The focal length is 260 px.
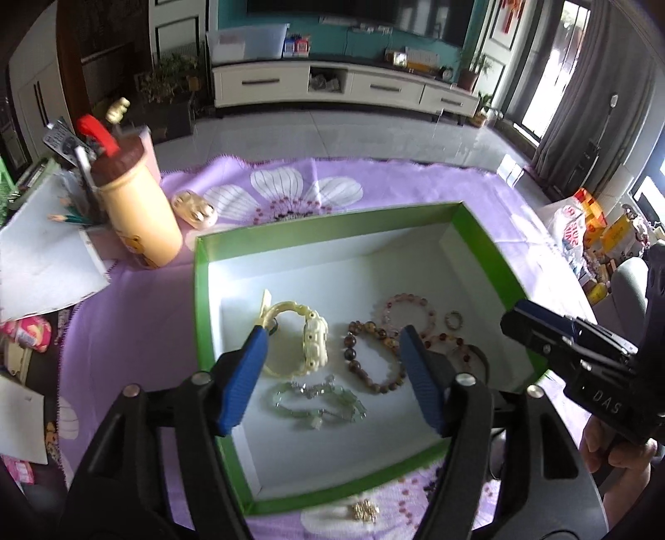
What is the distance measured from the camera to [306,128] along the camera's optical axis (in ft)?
4.49

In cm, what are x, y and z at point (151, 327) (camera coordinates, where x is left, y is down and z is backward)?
(18.0, 6.4, -20.2)

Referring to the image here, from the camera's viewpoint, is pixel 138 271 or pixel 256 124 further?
pixel 256 124

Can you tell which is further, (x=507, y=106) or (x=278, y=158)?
(x=507, y=106)

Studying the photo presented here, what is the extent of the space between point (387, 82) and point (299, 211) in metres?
1.64

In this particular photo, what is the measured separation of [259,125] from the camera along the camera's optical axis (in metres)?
1.35

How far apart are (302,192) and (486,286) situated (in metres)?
0.26

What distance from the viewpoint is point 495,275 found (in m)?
0.23

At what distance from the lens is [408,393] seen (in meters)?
0.20

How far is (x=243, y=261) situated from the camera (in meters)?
0.23

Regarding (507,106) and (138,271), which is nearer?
(138,271)

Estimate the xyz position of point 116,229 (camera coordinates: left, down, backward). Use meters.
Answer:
(0.218, -0.034, -0.188)

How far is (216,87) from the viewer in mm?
1162

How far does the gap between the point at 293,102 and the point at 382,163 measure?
1419mm

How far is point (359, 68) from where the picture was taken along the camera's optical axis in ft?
4.22

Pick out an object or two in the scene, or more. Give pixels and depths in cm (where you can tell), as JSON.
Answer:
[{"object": "purple flowered cloth", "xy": [374, 187], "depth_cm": 36.6}, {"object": "brown bead bracelet", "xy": [374, 362]}, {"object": "green box", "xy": [200, 316], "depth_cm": 15.3}, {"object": "small gold trinket", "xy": [365, 510]}, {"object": "small ring", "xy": [453, 320]}, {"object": "brown lid", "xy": [123, 160], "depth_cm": 14.8}]

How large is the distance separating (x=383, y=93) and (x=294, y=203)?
5.390ft

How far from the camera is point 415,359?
0.09 m
